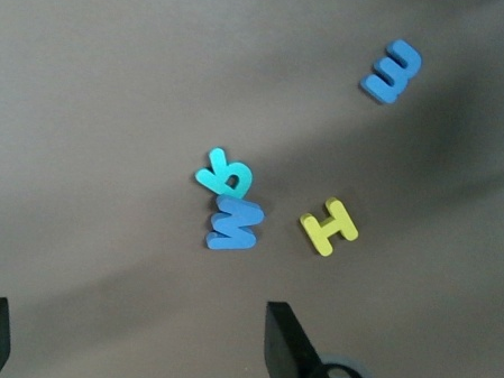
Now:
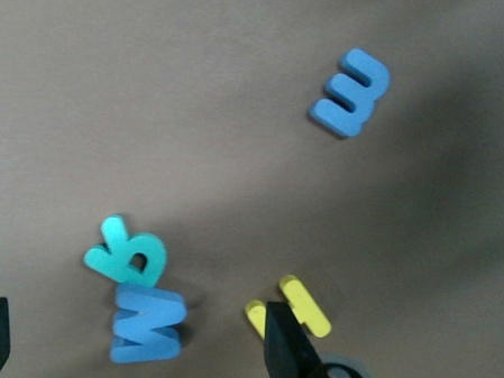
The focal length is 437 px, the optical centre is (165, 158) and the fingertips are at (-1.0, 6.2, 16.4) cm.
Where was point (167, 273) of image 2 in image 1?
[252, 190]
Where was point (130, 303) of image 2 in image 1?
[226, 208]
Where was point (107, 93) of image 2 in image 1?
[218, 60]
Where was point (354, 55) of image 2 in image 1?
[398, 44]
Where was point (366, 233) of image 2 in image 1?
[389, 172]
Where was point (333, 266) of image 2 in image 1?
[364, 193]
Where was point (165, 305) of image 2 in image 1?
[250, 211]
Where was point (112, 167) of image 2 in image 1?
[219, 113]
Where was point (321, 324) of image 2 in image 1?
[351, 231]
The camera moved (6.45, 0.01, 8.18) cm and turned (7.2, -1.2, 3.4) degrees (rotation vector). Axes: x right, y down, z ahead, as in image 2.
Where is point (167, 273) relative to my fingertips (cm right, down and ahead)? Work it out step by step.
In image 1: (252, 190)
Lens distortion: small
Corrected for the turn = (252, 190) rotated by (-7.2, 1.2, -3.4) degrees = (267, 241)
Shift in x = 267 - 167 = 100 px
Pixels from centre = 267 - 165 = 102 px
Depth = (focal length * move right - pixels from centre * move ahead) / shift = (437 * 6.45 - 102 * 8.18) / 100 = (2818.65 - 834.36) / 100 = 1984.29 / 100 = 19.8 cm
Right of the camera = (x - centre x) * depth / focal length = (167 - 165) * 19.8 / 437 = 0.1 cm
Down from the camera = (y - centre y) * depth / focal length = (273 - 158) * 19.8 / 437 = 5.2 cm
Offset = (right, down, depth) - fingertips = (0.1, 5.2, 19.8) - (-1.0, 6.2, 16.4) = (1.1, -1.0, 3.4) cm
Between the fingers? no
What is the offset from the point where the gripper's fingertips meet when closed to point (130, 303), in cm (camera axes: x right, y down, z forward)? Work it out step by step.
In image 1: (226, 208)
Lens distortion: small
Corrected for the turn = (226, 208) rotated by (-7.2, 1.2, -3.4) degrees = (241, 261)
Shift in x = 241 - 130 = 111 px
Pixels from centre = 241 - 165 = 76 px
Depth = (focal length * move right - pixels from centre * move ahead) / shift = (437 * 6.45 - 76 * 8.18) / 111 = (2818.65 - 621.68) / 111 = 2196.97 / 111 = 19.8 cm
Right of the camera = (x - centre x) * depth / focal length = (130 - 165) * 19.8 / 437 = -1.6 cm
Down from the camera = (y - centre y) * depth / focal length = (303 - 158) * 19.8 / 437 = 6.6 cm
Offset = (right, down, depth) - fingertips = (-1.6, 6.6, 19.8) - (-1.0, 6.2, 16.4) = (-0.6, 0.4, 3.4) cm
Between the fingers? no
